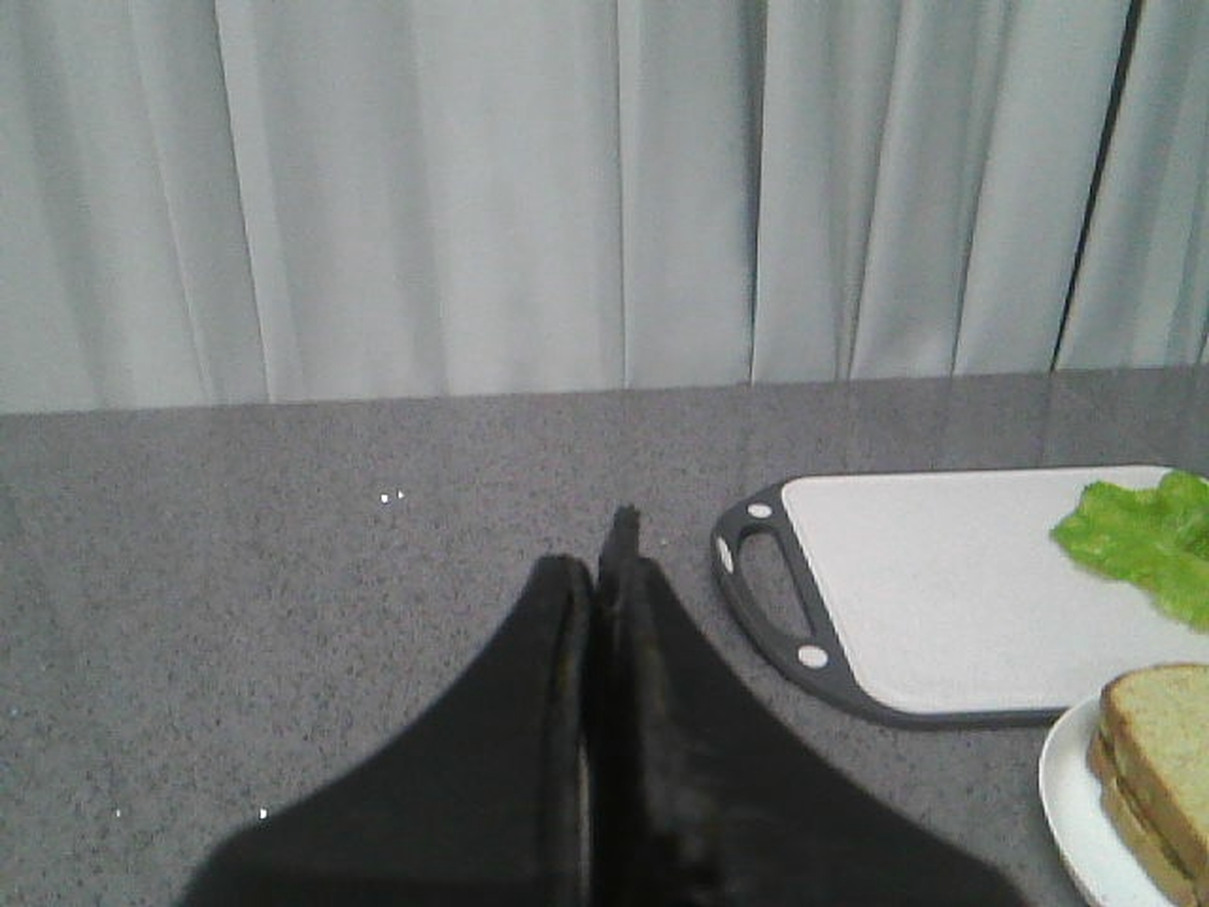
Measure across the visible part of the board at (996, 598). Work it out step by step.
Actual size ≈ 24.1 cm
Edges: (730, 608), (1142, 593)
Size in the image = √((1142 − 730)² + (608 − 593)²) = 412 px
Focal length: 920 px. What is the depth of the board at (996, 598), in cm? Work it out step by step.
Distance = focal length × actual size / size in the image = 920 × 24.1 / 412 = 53.8 cm
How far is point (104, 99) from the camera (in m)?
0.696
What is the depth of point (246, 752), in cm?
45.4
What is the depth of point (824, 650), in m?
0.499
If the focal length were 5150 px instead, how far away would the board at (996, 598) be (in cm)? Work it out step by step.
Distance = focal length × actual size / size in the image = 5150 × 24.1 / 412 = 301.3 cm
